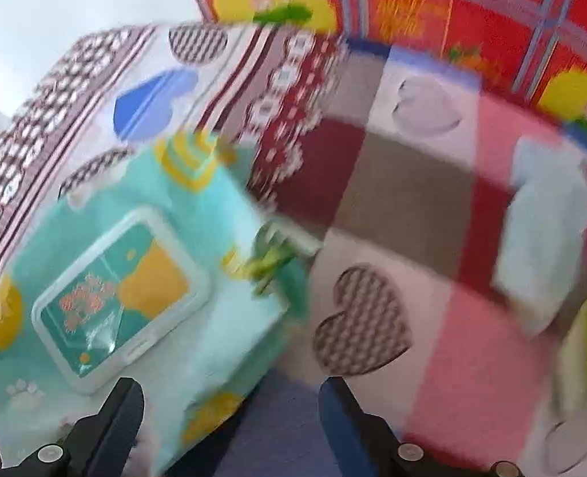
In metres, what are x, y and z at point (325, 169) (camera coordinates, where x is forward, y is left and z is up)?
(0.211, -0.020, 0.042)

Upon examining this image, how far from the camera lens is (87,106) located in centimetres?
26.8

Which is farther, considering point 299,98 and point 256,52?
point 256,52

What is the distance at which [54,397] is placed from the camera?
0.14 m

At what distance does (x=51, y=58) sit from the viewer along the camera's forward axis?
41.6 centimetres

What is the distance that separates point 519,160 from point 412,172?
0.09 meters

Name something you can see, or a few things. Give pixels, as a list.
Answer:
- pale blue folded packet [542, 228]

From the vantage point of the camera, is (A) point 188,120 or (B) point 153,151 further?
(A) point 188,120

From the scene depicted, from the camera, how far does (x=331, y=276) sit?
182mm

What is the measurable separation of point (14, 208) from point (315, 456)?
0.969 feet

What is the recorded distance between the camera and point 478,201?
0.638ft

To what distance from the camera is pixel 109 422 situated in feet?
0.24

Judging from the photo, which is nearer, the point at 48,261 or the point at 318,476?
the point at 318,476

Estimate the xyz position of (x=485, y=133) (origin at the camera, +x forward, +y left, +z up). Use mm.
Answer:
(216, -137, 78)

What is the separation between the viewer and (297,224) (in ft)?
0.65

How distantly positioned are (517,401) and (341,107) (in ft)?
0.69

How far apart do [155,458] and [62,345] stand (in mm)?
79

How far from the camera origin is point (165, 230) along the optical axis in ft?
0.55
